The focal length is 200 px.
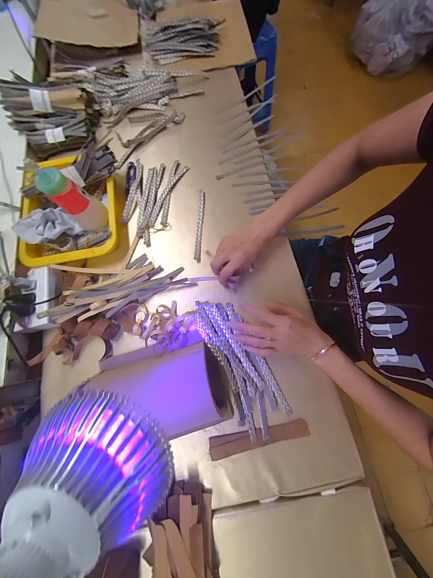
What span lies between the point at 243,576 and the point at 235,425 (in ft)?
0.668

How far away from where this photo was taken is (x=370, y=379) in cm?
30.5

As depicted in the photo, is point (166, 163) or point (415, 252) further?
point (166, 163)

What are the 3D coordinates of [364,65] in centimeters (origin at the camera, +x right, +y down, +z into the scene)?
(97.3, -147.1, 132.6)

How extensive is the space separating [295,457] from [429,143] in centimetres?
45.5

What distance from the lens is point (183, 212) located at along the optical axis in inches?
17.49

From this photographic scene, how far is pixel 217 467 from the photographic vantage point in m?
0.328

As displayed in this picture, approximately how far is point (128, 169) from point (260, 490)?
26.96 inches

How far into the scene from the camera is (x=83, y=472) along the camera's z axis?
0.320 feet

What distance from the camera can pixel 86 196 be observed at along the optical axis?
1.257 feet

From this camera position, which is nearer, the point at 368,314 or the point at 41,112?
the point at 368,314

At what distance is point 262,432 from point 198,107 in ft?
2.412

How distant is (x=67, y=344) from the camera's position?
0.377m

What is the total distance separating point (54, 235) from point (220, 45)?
67.6 centimetres

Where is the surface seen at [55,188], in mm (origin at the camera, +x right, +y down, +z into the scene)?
(-268, -167, 336)

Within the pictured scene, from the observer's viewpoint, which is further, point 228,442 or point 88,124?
point 88,124

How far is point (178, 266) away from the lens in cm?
41.9

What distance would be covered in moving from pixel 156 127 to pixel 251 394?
0.639 m

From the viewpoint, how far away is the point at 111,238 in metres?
0.403

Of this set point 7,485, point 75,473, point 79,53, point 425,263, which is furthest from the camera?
point 79,53

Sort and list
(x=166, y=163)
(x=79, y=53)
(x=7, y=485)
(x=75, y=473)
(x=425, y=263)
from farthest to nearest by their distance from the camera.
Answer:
(x=79, y=53) > (x=166, y=163) > (x=7, y=485) > (x=425, y=263) > (x=75, y=473)

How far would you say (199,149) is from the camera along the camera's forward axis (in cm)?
49.0

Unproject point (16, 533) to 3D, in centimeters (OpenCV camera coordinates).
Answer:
(-8.3, 10.1, 8.3)
